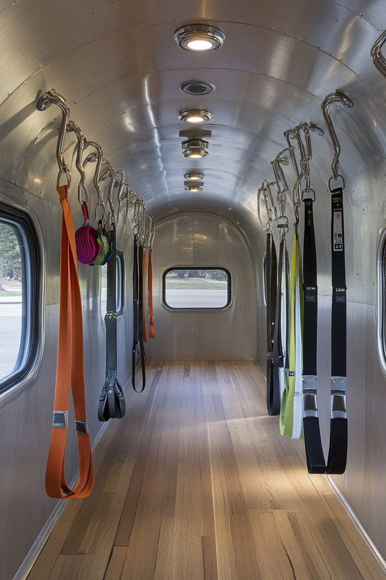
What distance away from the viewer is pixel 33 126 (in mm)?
2318

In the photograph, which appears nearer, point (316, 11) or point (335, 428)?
point (316, 11)

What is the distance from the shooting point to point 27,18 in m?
1.69

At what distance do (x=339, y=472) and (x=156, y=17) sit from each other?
88.8 inches

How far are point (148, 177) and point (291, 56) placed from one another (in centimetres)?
320

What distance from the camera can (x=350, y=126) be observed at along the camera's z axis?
98.6 inches

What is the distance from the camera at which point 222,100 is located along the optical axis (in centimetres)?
297

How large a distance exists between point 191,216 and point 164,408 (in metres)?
3.78

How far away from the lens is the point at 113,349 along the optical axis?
3451 millimetres

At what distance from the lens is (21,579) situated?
2.34 metres

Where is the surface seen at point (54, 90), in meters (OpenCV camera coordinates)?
(-0.62, -0.89, 2.18)

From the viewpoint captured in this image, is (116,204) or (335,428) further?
(116,204)

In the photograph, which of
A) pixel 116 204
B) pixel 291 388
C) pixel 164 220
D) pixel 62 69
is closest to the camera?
pixel 62 69

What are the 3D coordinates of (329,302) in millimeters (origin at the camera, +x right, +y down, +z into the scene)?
(983, 91, 3512)

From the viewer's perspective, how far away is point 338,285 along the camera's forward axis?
2363 mm

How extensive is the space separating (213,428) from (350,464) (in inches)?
75.4

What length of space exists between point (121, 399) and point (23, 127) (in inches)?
75.8

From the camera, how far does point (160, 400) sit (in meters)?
5.84

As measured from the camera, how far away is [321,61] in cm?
212

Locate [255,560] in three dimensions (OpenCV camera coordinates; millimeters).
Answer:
(327, 1419, 2568)

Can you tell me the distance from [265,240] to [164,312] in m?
2.59

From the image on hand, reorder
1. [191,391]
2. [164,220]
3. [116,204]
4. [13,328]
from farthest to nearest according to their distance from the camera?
[164,220]
[191,391]
[116,204]
[13,328]

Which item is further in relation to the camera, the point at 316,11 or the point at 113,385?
the point at 113,385
